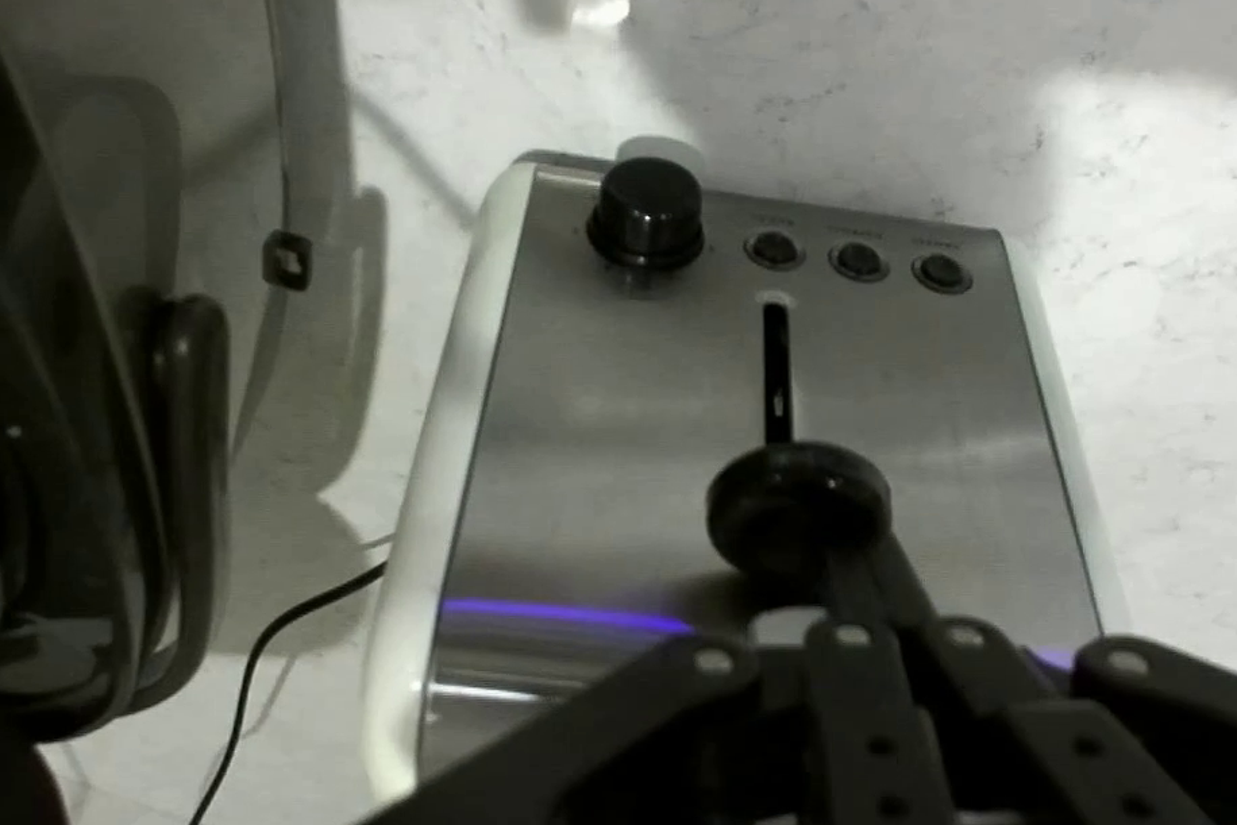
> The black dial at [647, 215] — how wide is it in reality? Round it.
About 3 cm
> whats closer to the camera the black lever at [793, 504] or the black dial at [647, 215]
The black lever
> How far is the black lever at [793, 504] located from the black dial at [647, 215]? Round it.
About 10 cm
